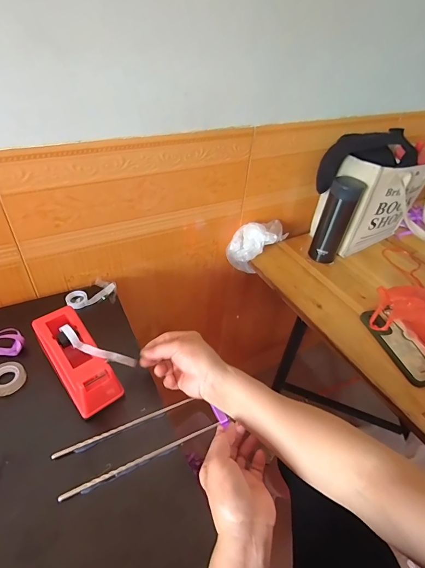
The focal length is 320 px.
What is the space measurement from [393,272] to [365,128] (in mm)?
344

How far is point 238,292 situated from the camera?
957 millimetres

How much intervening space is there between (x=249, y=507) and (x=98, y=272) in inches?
19.22

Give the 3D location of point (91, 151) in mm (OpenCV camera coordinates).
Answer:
(-190, -208, 507)

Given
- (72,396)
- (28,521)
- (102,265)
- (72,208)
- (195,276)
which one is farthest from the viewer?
(195,276)

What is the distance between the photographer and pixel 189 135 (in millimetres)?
566

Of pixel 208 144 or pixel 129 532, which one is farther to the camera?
pixel 208 144

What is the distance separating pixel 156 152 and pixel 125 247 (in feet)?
0.646

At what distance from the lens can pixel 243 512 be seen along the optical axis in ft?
1.042

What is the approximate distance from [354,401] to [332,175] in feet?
3.182

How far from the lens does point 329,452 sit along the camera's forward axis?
371mm

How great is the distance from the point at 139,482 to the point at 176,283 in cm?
47.1

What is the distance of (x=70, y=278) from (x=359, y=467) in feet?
1.825

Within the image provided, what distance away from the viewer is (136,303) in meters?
0.745

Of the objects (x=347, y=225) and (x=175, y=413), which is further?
(x=347, y=225)

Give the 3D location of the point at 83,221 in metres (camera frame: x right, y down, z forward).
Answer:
(-0.228, -0.110, 0.570)

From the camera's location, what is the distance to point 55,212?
53.5cm

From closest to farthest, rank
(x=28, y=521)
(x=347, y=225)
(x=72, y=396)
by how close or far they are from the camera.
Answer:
(x=28, y=521) < (x=72, y=396) < (x=347, y=225)

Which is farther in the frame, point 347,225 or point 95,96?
point 347,225

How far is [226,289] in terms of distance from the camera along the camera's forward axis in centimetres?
89.7

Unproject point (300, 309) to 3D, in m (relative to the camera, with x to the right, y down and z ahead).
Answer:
(0.178, 0.051, 0.650)

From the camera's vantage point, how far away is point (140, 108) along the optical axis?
0.503 m

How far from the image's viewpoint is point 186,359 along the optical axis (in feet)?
1.394
